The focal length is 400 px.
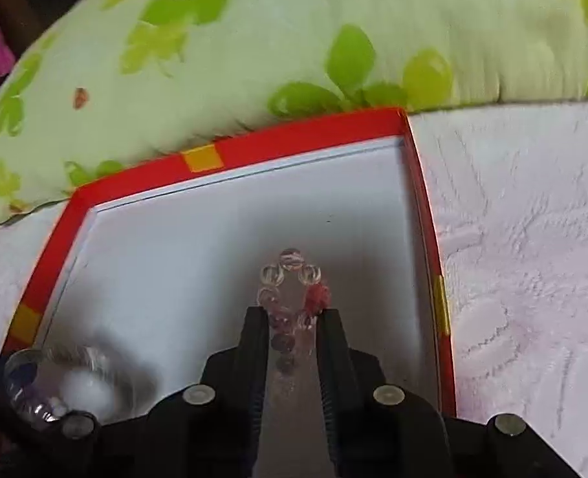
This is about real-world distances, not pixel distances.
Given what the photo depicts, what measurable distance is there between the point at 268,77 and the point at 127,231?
0.15 meters

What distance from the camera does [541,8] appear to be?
182 mm

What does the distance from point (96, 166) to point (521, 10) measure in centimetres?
33.4

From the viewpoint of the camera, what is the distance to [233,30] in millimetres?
237

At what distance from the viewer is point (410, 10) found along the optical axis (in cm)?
20.1

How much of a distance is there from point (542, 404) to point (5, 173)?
1.560 ft

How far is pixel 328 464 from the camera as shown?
0.475 feet

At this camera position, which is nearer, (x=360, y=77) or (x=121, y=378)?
(x=121, y=378)

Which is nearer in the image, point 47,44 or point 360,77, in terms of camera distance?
point 360,77

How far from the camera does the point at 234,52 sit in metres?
0.24

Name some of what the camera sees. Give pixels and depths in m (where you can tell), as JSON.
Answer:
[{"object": "red box", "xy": [209, 158], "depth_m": 0.266}, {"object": "clear beaded bracelet", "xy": [290, 297]}]

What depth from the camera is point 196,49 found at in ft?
0.82

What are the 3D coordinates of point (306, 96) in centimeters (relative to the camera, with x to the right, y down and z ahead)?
(0.8, -8.9, 23.6)

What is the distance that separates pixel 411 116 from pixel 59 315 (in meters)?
0.29

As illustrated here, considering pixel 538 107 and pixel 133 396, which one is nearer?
pixel 133 396

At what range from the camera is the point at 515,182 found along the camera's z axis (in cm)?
20.2

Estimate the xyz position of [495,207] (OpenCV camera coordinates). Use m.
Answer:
(0.110, -0.016, 0.197)

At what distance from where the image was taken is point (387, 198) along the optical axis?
0.22 metres
